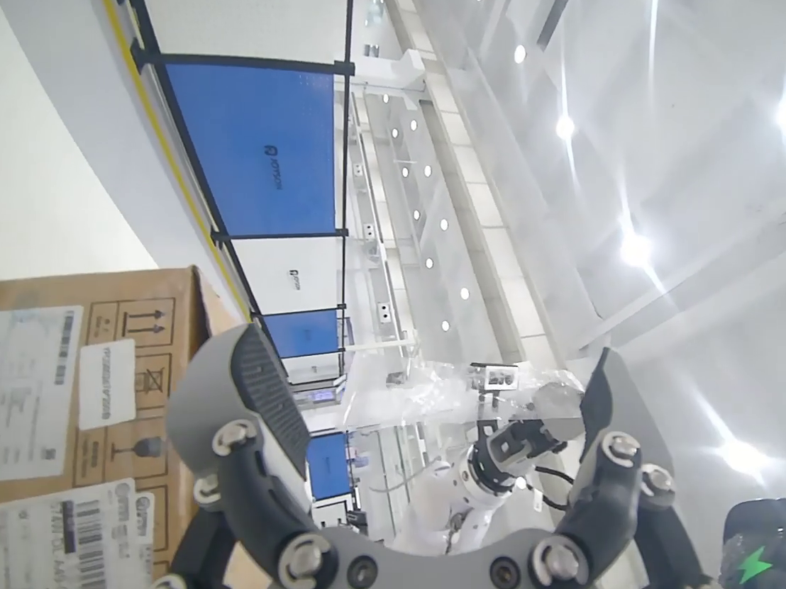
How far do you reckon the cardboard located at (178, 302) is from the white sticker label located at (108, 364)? 5 centimeters
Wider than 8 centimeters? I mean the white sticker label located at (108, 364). No
